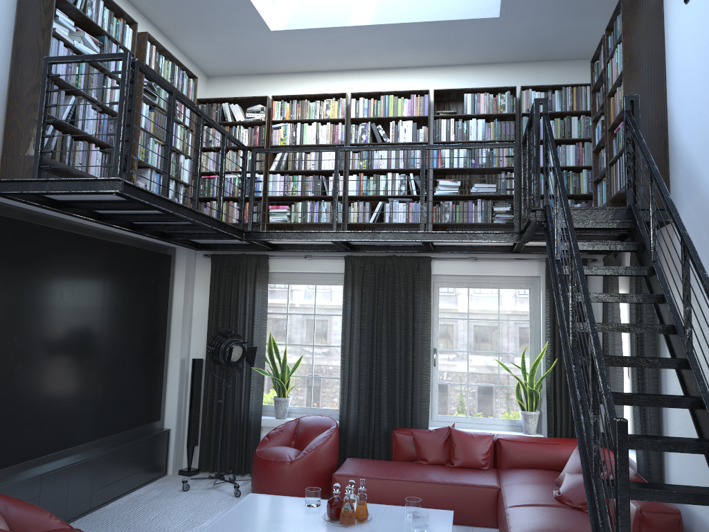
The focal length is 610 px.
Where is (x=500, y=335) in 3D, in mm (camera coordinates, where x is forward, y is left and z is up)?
(6482, -1547, -995)

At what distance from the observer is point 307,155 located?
671cm

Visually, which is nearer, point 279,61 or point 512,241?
point 512,241

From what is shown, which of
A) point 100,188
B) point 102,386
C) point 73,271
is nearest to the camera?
point 100,188

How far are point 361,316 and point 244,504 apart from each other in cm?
233

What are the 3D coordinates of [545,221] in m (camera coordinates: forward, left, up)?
(4.38, -1.36, 0.14)

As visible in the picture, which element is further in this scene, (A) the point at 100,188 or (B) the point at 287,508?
(B) the point at 287,508

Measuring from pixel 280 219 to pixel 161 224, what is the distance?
1444mm

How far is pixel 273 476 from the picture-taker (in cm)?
560

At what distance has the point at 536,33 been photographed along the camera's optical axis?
19.7 feet

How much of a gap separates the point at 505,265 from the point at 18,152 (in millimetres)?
4558

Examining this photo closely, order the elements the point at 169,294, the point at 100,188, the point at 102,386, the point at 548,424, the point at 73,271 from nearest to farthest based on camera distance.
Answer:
the point at 100,188, the point at 73,271, the point at 102,386, the point at 548,424, the point at 169,294

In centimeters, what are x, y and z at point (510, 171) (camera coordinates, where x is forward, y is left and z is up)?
(642, -163, 73)

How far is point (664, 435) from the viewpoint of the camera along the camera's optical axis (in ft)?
14.5

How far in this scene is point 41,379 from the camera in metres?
4.70

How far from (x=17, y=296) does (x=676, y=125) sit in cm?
481

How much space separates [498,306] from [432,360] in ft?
2.97

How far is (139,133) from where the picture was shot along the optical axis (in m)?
5.28

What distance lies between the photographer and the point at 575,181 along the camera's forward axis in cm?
615

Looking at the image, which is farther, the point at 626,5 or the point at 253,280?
the point at 253,280

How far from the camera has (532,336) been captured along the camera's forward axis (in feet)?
21.0

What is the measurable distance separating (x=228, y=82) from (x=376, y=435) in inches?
172

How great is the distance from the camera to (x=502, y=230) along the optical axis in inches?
255
